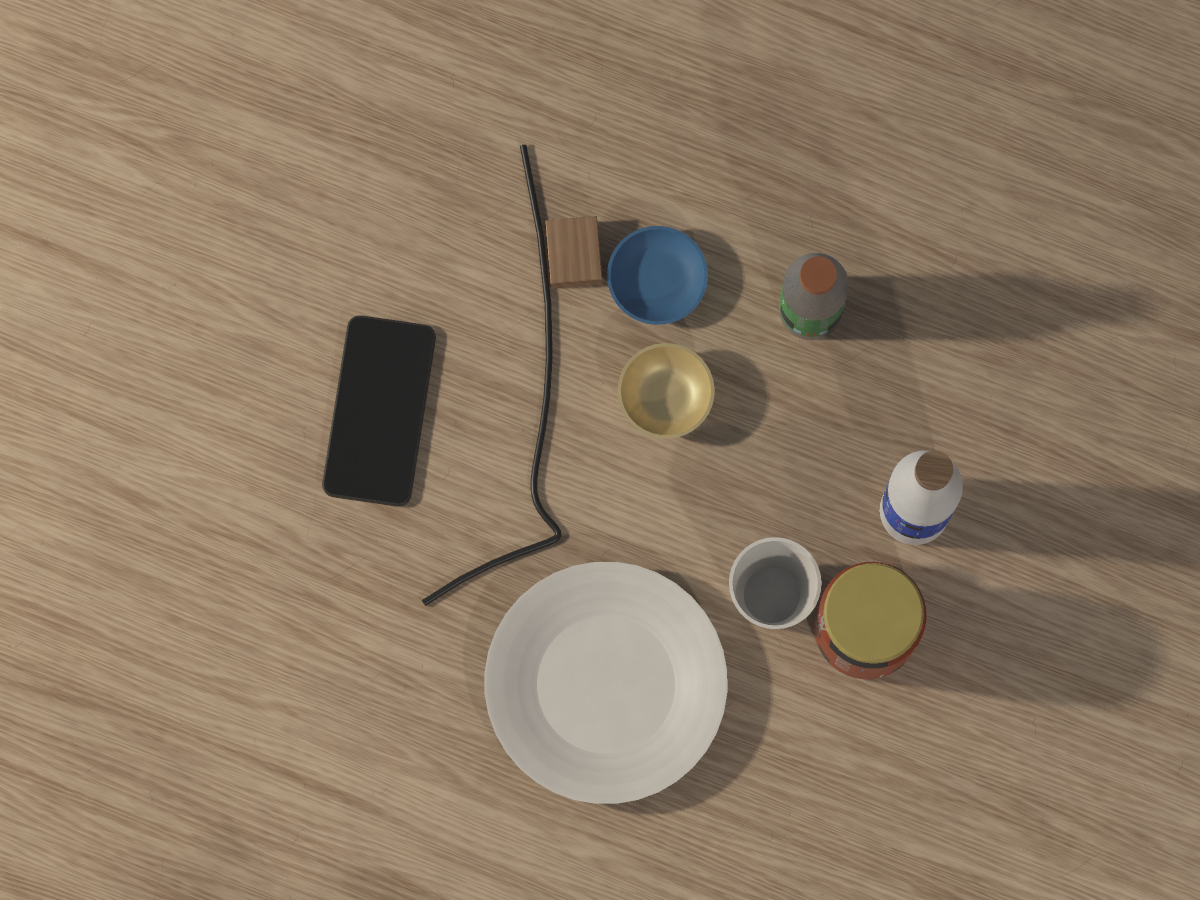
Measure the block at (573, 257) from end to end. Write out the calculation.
Physical size ≈ 6.0 cm
Edges: (571, 218), (576, 286)
Size in pixels = sqrt((576 - 571)^2 + (286 - 218)^2) = 68 px
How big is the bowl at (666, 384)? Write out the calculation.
Physical size ≈ 8.1 cm
Edges: (666, 343), (666, 438)
Size in pixels = 438 - 343 = 95 px
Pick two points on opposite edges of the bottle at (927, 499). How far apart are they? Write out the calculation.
Physical size ≈ 5.8 cm
Edges: (888, 482), (953, 511)
Size in pixels = sqrt((953 - 888)^2 + (511 - 482)^2) = 71 px
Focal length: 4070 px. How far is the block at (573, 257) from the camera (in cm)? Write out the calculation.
Depth = focal length * physical size / size in pixels = 4070 * 6.0 / 68 = 359.1 cm
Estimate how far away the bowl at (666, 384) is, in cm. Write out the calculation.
Depth = focal length * physical size / size in pixels = 4070 * 8.1 / 95 = 347.0 cm
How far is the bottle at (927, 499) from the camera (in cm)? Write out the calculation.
Depth = focal length * physical size / size in pixels = 4070 * 5.8 / 71 = 332.5 cm
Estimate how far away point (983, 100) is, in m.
3.538
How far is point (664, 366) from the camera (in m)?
3.496
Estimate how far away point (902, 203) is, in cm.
352.4
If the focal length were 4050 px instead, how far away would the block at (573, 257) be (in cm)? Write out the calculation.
Depth = focal length * physical size / size in pixels = 4050 * 6.0 / 68 = 357.4 cm
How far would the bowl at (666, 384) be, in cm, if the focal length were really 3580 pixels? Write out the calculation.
Depth = focal length * physical size / size in pixels = 3580 * 8.1 / 95 = 305.2 cm
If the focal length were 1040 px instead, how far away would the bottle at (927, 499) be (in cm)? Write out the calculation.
Depth = focal length * physical size / size in pixels = 1040 * 5.8 / 71 = 85.0 cm
